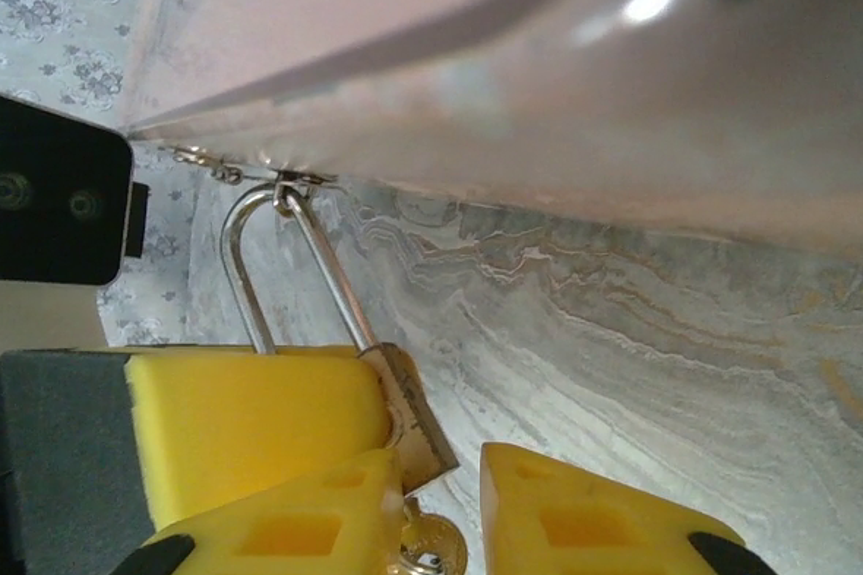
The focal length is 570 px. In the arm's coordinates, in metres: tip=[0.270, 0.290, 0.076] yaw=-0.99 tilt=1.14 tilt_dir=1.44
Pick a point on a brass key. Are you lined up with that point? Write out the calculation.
Brass key: pixel (430, 550)
Spot straight below the gripper: (670, 444)
Gap right in the image ≈ -0.003 m
Gap up in the image ≈ -0.011 m
Image right, in the arm's axes = (cos(yaw), sin(yaw)) = (cos(-0.99), sin(-0.99)) = (0.549, -0.836)
Image up, in the arm's axes = (-sin(yaw), cos(yaw)) = (0.836, 0.549)
Move = gap right × image right + gap up × image up = -0.003 × (0.549, -0.836) + (-0.011) × (0.836, 0.549) = (-0.011, -0.004) m
Goal = tip + move = (0.270, 0.290) + (-0.011, -0.004) = (0.259, 0.286) m
Distance to move = √((-0.011)² + (-0.004)²) = 0.012 m
Lined up (within 0.02 m)? 0.012 < 0.02, so yes
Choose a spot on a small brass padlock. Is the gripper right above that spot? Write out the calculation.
Small brass padlock: pixel (405, 419)
Spot straight below the gripper: (670, 444)
Gap right in the image ≈ -0.006 m
Gap up in the image ≈ 0.009 m
Image right, in the arm's axes = (cos(yaw), sin(yaw)) = (cos(-0.99), sin(-0.99)) = (0.549, -0.836)
Image up, in the arm's axes = (-sin(yaw), cos(yaw)) = (0.836, 0.549)
Move = gap right × image right + gap up × image up = -0.006 × (0.549, -0.836) + 0.009 × (0.836, 0.549) = (0.004, 0.010) m
Goal = tip + move = (0.270, 0.290) + (0.004, 0.010) = (0.274, 0.300) m
Distance to move = √(0.004² + 0.010²) = 0.011 m
Lined up (within 0.02 m)? 0.011 < 0.02, so yes
